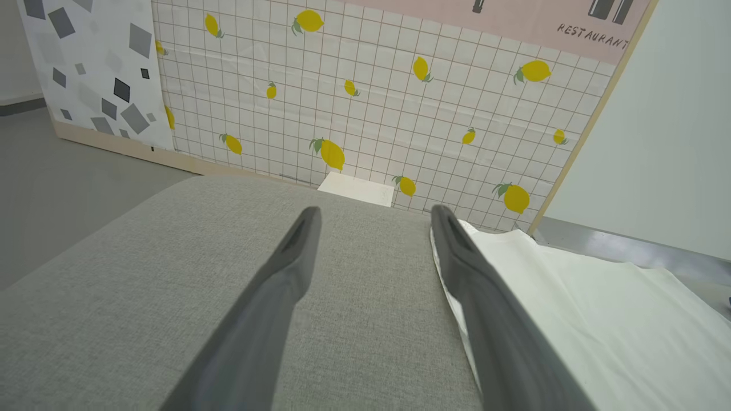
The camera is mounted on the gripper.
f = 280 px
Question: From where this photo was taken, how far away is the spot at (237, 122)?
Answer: approximately 86.3 cm

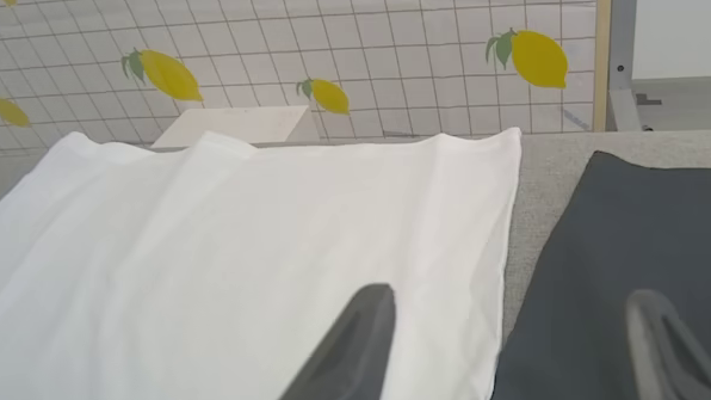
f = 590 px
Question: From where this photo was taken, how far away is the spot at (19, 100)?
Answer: approximately 110.4 cm

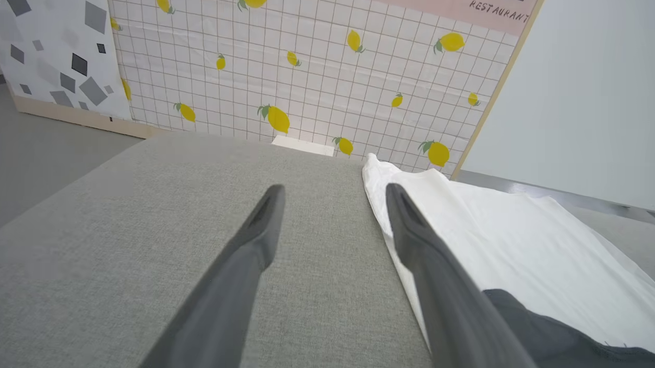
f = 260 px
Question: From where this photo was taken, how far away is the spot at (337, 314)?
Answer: approximately 20.2 cm

